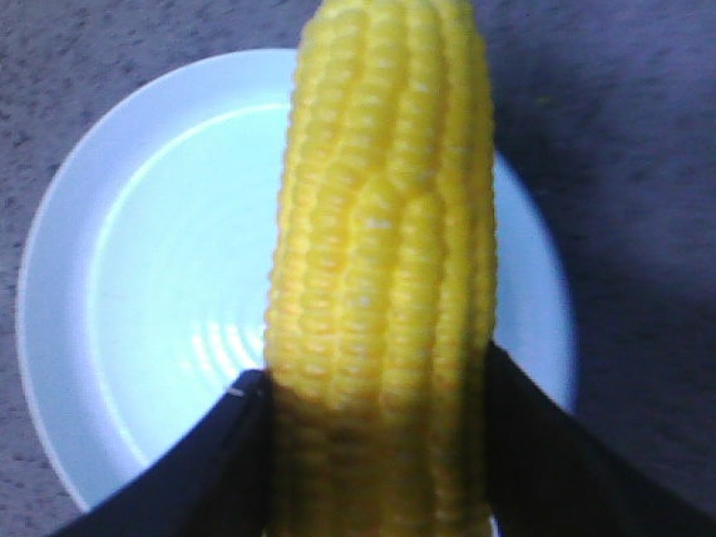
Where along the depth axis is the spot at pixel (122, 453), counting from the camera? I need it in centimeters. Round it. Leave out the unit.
22
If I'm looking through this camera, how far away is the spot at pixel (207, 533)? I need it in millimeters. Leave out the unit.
68
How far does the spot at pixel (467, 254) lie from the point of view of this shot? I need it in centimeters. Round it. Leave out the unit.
10
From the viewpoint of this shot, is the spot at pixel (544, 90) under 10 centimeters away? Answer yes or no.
no
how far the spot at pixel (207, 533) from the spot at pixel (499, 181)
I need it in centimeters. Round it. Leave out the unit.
15
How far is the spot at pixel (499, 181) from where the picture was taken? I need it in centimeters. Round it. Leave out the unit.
19
